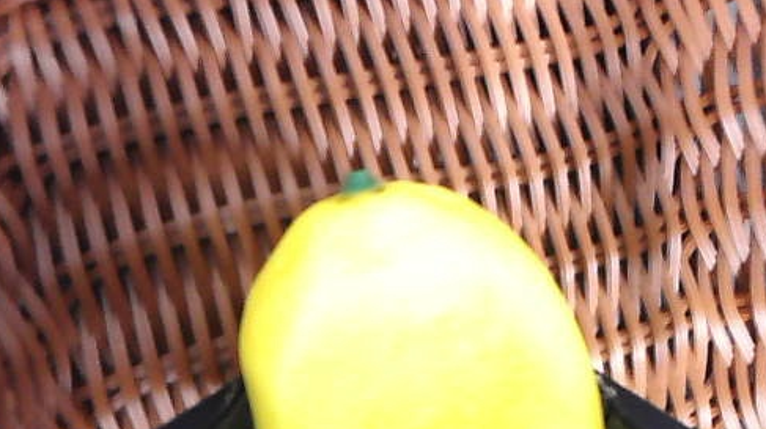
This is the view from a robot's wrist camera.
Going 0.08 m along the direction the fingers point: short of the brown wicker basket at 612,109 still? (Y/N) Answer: N
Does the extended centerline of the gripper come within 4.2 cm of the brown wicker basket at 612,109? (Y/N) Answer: N
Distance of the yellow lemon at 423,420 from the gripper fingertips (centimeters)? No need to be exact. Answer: 3 cm
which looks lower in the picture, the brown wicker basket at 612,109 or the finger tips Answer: the finger tips
